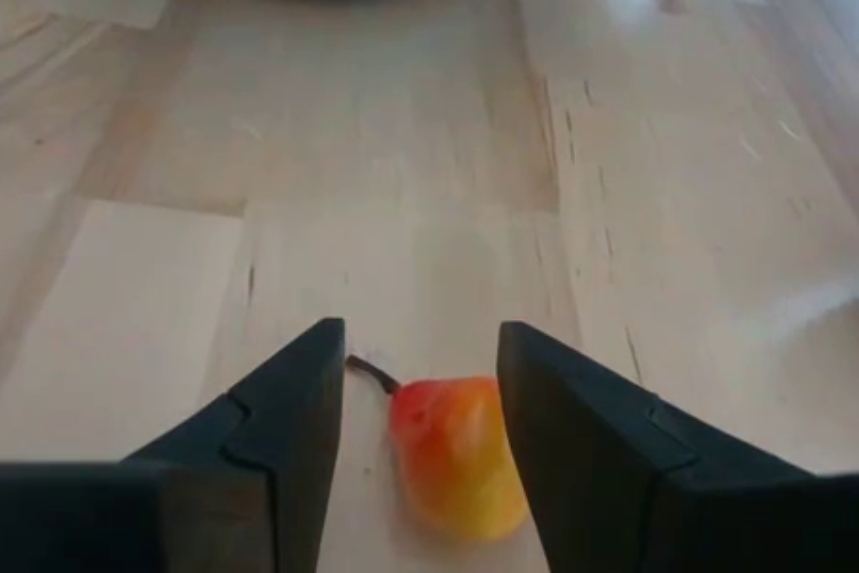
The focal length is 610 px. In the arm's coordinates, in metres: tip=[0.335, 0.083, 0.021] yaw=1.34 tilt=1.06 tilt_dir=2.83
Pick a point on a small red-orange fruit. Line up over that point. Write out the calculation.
Small red-orange fruit: at (451, 449)
Going straight down, the gripper lands at: (412, 393)
Offset right in the image: about 0.005 m
Offset up in the image: about -0.013 m
Image right, in the arm's axes = (cos(yaw), sin(yaw)) = (cos(1.34), sin(1.34)) = (0.229, 0.973)
Image up, in the arm's axes = (-sin(yaw), cos(yaw)) = (-0.973, 0.229)
Move = offset right * image right + offset up * image up = 0.005 * (0.229, 0.973) + (-0.013) * (-0.973, 0.229) = (0.014, 0.002) m
Target = tip + move = (0.335, 0.083) + (0.014, 0.002) = (0.349, 0.085) m
Length of the move = sqrt(0.014^2 + 0.002^2) = 0.014 m
Lined up before moving (within 0.02 m)? 0.014 < 0.02, so yes
